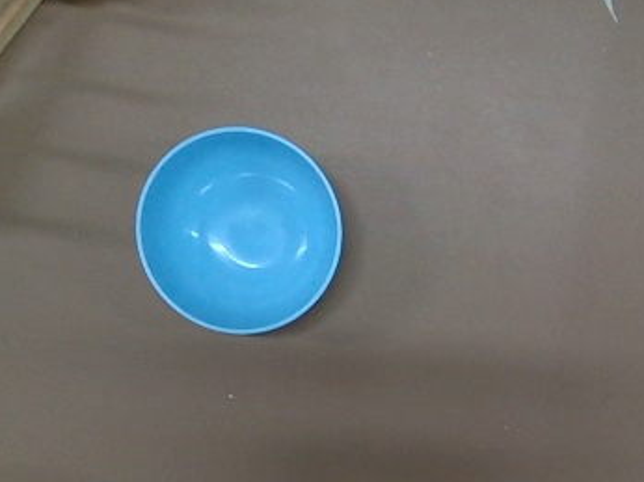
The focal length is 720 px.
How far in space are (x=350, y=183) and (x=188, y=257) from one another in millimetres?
125

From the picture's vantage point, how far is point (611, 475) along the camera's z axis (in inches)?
20.05

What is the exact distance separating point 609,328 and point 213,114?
32.8cm

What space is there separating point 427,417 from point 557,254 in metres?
0.15

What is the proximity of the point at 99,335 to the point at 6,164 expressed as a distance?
13.9 cm

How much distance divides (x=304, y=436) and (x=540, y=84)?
1.019ft

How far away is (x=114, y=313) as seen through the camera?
1.821 ft

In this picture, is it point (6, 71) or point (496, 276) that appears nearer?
point (496, 276)

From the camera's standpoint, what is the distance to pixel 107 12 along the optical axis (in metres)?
0.55

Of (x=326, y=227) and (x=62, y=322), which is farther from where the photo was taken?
(x=62, y=322)

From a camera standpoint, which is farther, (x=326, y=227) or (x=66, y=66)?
(x=66, y=66)

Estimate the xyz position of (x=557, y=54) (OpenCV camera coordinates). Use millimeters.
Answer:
(168, -132, 509)

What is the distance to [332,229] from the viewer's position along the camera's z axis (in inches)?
19.55

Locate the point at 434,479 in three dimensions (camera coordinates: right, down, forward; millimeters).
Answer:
(85, 180, 527)

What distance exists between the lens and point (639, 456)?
1.661ft

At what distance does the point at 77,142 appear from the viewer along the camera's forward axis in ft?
1.82

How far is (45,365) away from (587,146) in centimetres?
43.1

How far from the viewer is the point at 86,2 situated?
55.1cm

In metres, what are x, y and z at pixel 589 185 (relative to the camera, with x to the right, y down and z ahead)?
(0.193, -0.041, 0.508)

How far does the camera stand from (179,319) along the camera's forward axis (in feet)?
1.80

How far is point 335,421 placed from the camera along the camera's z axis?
0.54 metres
